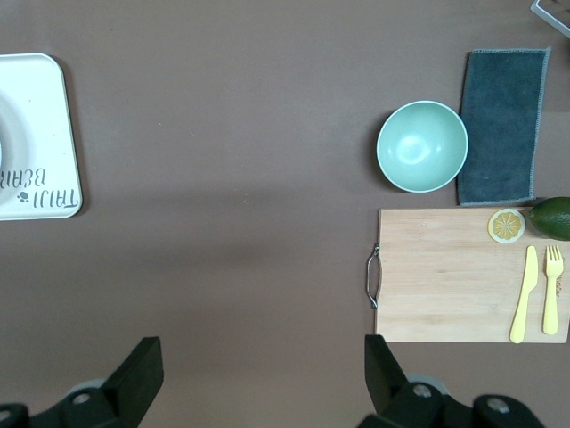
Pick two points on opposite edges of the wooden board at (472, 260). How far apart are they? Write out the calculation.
Actual span ≈ 23.7 cm
Edge pixels: (472, 342), (473, 208)
Span in pixels = √((473 - 472)² + (342 - 208)²) = 134 px
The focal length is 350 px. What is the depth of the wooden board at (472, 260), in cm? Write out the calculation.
Depth = focal length × actual span / span in pixels = 350 × 23.7 / 134 = 61.9 cm
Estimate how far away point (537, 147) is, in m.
0.55
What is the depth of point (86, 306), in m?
0.62
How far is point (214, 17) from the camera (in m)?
0.53
